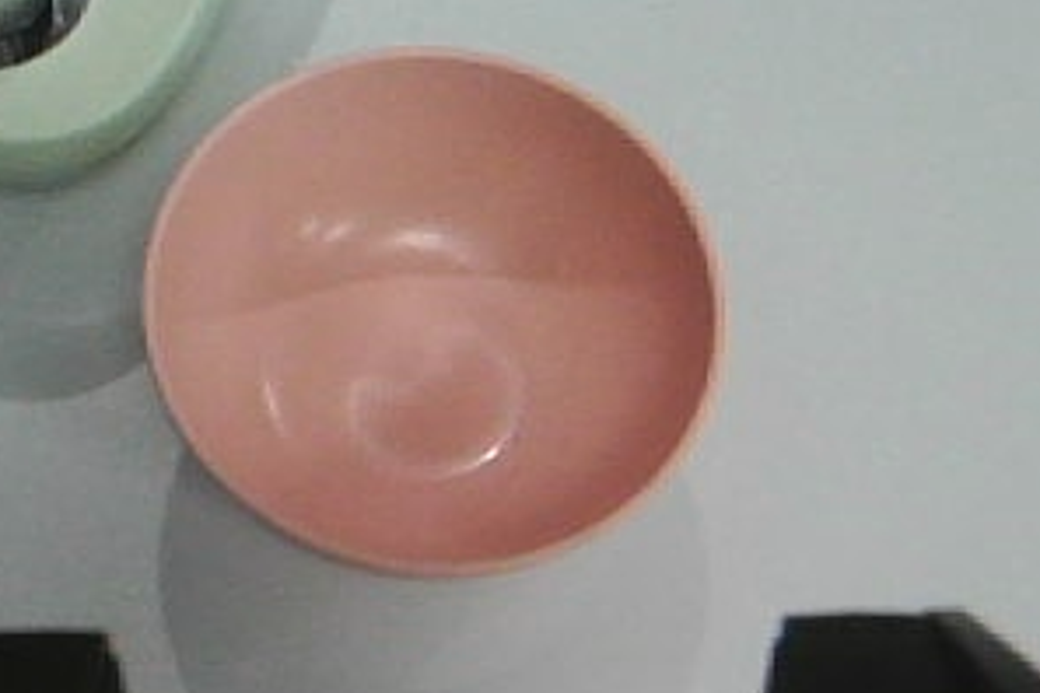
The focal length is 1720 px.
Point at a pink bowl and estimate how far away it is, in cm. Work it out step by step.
Position in the image: (435, 281)
Edge pixels: (145, 311), (719, 311)
Apparent size = 719 - 145 = 574 px
Real size: about 13.5 cm
Depth = focal length * real size / apparent size = 1720 * 13.5 / 574 = 40.5 cm
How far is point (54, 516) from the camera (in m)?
0.428
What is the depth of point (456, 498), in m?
0.425
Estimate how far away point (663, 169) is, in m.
0.422
